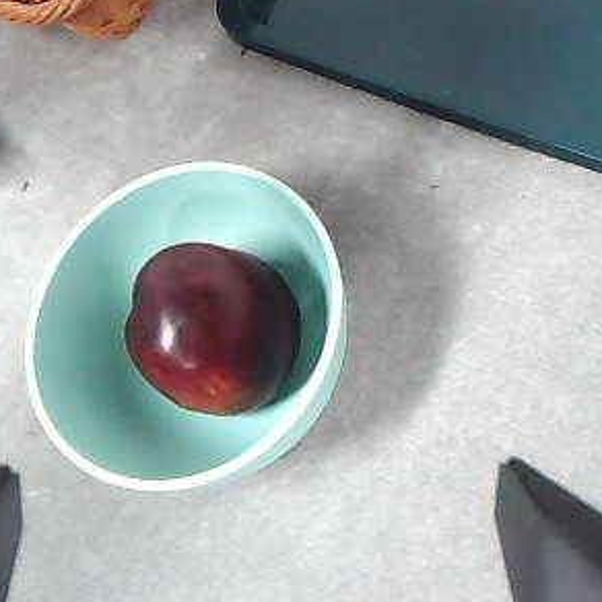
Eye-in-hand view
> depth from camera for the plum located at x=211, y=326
0.314 m
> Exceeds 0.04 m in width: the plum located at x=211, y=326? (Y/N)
Y
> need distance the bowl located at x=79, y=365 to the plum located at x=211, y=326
0.067 m
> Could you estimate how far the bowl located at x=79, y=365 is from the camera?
0.352 m
